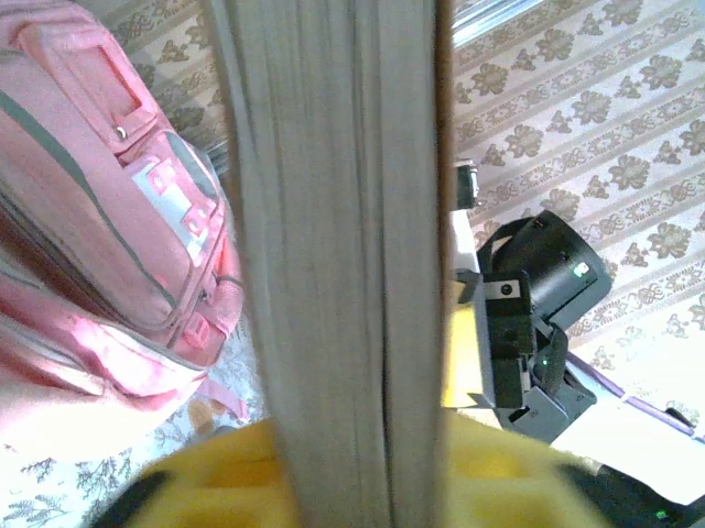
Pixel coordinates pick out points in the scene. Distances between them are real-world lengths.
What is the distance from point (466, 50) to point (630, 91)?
1.032 feet

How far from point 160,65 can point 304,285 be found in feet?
2.261

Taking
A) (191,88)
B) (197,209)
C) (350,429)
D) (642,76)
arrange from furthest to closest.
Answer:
(642,76) → (191,88) → (197,209) → (350,429)

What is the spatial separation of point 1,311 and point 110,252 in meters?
0.097

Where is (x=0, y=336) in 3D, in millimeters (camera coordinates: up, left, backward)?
(-36, 180, -215)

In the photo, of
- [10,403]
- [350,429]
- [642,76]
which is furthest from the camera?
[642,76]

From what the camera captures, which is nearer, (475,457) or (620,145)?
(475,457)

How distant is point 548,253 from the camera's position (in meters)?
0.271

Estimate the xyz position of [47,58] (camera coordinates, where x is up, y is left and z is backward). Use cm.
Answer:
(17.8, 26.6, -36.6)

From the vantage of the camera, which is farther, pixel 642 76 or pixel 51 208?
pixel 642 76

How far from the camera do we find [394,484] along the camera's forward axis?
6.1 centimetres

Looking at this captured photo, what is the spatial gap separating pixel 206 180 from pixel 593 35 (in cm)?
76.5

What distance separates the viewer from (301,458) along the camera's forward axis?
0.062 meters

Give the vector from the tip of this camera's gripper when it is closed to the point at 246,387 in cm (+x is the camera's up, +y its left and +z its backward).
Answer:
(-12.8, 14.7, -47.1)

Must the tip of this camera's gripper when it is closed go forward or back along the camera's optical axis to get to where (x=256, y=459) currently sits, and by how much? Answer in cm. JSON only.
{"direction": "back", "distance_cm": 2.4}

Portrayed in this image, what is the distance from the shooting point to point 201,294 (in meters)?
0.422

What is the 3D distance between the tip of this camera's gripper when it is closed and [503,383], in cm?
13.3

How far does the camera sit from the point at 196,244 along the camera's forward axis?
1.505 ft

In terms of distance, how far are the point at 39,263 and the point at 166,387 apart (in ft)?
0.412

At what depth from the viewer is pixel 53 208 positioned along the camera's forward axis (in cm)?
27.6

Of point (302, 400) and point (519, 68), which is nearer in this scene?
point (302, 400)

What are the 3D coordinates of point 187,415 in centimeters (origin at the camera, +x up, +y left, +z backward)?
(-15.1, 16.9, -42.8)

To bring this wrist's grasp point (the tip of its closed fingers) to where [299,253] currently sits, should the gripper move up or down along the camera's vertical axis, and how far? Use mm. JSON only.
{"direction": "up", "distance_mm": 36}

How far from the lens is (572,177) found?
79.8 centimetres

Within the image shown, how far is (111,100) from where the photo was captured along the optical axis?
0.436 metres

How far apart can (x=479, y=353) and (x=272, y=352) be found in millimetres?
120

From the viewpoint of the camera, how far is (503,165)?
0.815m
